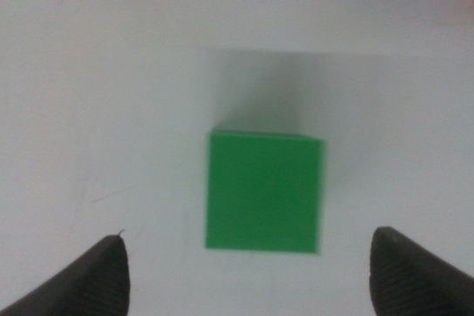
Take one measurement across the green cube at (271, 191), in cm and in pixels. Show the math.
True size ≈ 4.6 cm
Edges: (207, 189), (319, 194)
Apparent size = √((319 − 207)² + (194 − 189)²) = 112 px
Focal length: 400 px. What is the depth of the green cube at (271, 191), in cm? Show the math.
Depth = focal length × true size / apparent size = 400 × 4.6 / 112 = 16.4 cm
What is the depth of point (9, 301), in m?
0.225
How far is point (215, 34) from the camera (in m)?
0.210
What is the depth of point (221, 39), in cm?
21.0
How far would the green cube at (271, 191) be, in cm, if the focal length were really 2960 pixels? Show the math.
Depth = focal length × true size / apparent size = 2960 × 4.6 / 112 = 121.6 cm
